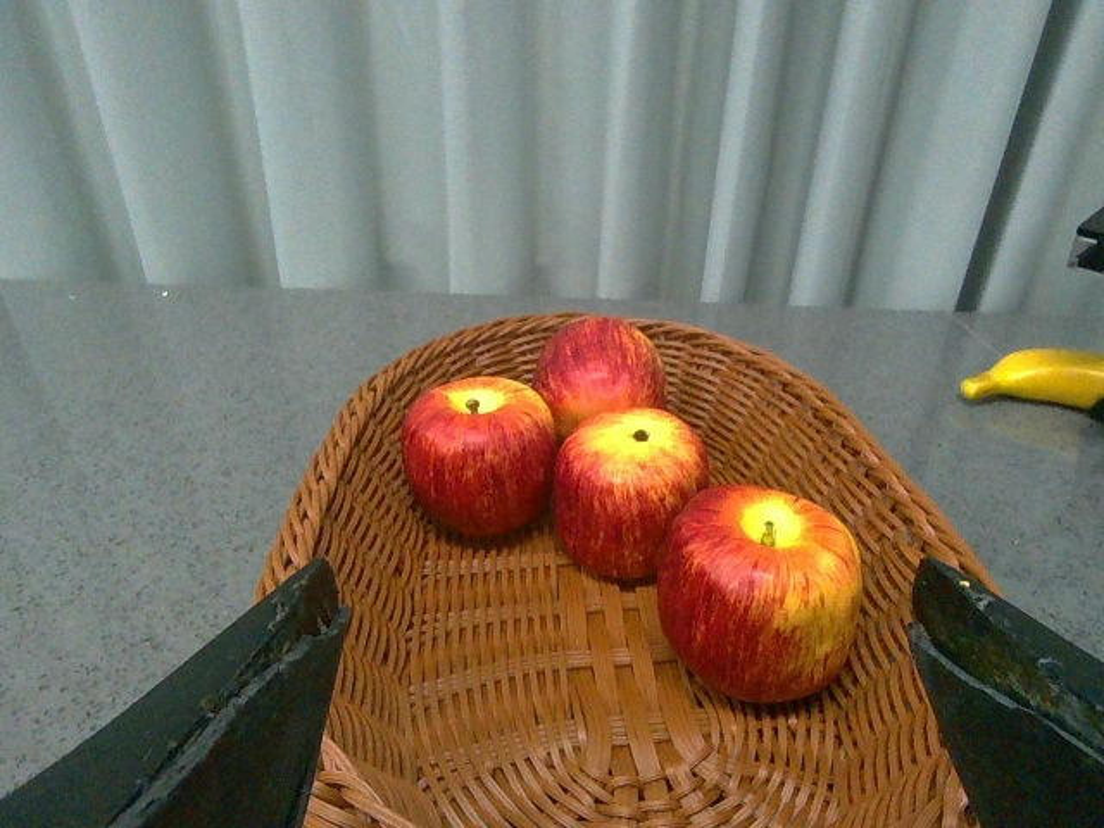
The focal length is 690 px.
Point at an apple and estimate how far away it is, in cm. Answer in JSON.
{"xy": [759, 592], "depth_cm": 21.3}
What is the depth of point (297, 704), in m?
0.083
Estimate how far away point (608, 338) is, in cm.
34.4
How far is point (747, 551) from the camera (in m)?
0.221
